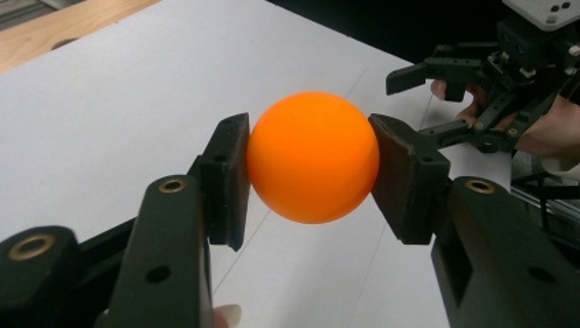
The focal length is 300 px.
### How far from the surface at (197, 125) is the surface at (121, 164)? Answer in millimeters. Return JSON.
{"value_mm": 78}

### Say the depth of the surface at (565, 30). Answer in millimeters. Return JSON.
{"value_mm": 221}

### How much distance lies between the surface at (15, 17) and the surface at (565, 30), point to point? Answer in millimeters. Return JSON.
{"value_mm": 2021}

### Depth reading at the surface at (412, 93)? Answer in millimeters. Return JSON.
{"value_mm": 391}

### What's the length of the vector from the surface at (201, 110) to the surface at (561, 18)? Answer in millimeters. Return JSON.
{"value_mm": 305}

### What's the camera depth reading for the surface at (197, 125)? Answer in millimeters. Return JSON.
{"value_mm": 293}

